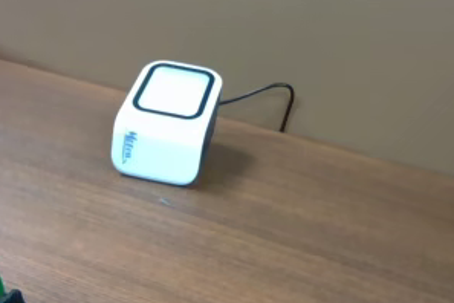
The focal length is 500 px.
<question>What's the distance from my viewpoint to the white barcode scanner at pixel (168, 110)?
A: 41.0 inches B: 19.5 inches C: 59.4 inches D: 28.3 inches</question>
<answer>B</answer>
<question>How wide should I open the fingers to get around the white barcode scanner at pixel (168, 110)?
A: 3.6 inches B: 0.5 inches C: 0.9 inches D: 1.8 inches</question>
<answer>A</answer>
